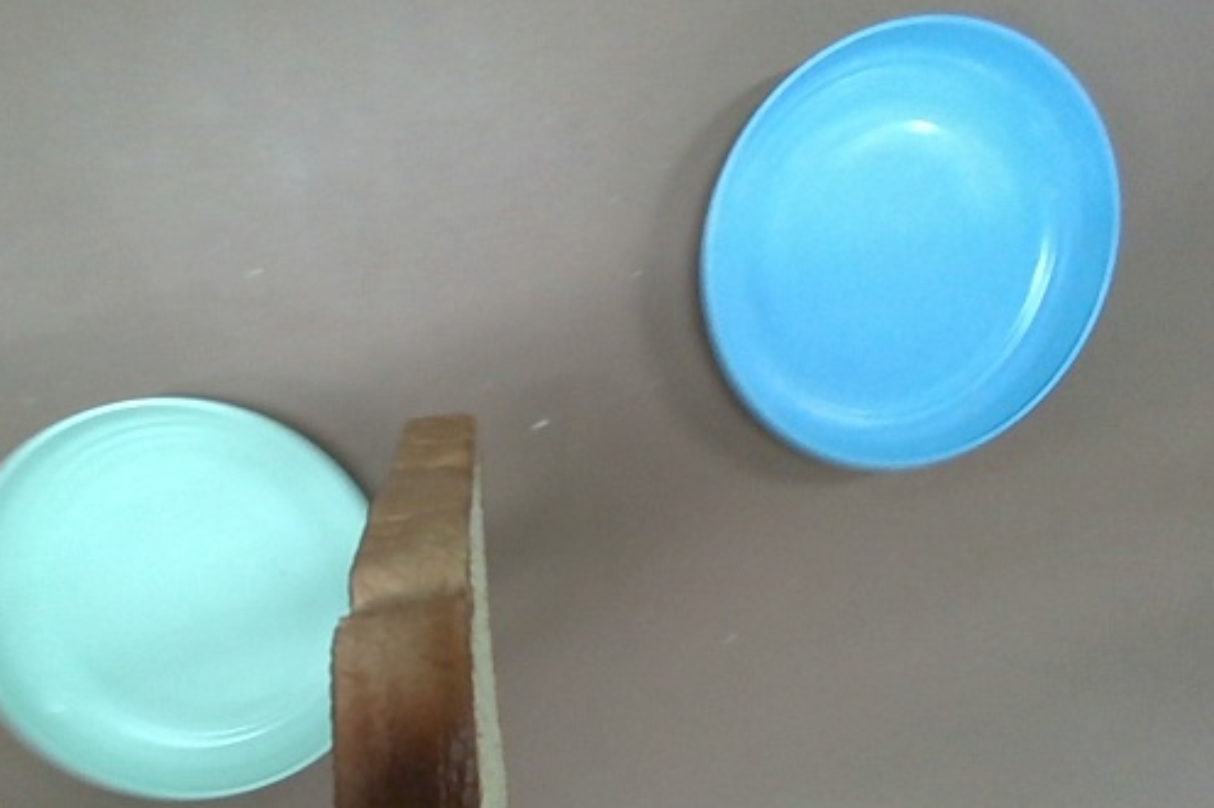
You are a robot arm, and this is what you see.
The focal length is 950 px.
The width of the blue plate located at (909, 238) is 20 cm.
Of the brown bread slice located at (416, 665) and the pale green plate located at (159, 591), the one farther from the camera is the pale green plate.
